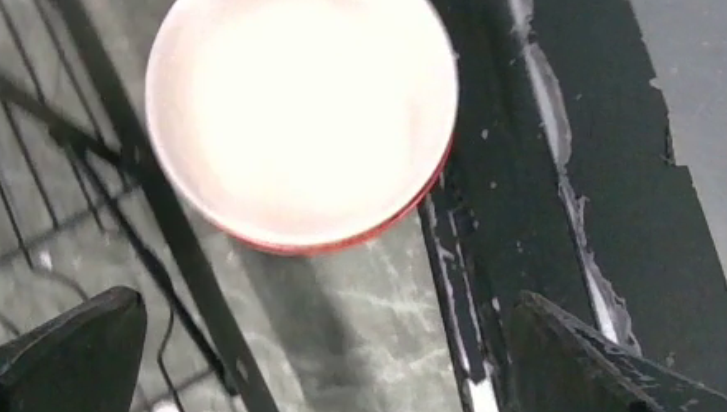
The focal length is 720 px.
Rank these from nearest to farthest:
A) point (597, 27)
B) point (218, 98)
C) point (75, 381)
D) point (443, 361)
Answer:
point (75, 381) < point (218, 98) < point (443, 361) < point (597, 27)

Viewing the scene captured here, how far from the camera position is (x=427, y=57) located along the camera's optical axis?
273mm

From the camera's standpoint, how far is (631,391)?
0.090 metres

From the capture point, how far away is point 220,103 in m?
0.278

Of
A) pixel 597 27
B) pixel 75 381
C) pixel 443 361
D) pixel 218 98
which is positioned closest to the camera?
pixel 75 381

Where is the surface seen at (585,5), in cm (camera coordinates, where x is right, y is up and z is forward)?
(10.5, 9.4, 33.9)

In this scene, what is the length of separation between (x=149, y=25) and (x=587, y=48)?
0.216 meters

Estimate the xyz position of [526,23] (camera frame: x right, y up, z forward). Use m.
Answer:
(0.077, 0.086, 0.339)

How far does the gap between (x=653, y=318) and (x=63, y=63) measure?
1.002 feet

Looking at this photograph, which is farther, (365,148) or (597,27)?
(597,27)

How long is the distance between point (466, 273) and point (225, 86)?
132 mm

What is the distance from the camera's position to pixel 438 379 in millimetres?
309

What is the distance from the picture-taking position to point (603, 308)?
30.5 centimetres

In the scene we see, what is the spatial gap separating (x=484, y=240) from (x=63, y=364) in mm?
236

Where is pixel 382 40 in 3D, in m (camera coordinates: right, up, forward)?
(0.008, 0.066, 0.288)

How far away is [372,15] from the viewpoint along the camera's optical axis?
285mm

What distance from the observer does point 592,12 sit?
338mm

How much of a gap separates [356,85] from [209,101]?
0.061 meters

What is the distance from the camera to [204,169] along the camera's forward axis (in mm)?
266

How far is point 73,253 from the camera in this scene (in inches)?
13.28

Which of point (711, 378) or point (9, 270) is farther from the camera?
point (9, 270)

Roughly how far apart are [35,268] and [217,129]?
0.133 meters

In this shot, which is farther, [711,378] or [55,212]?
[55,212]
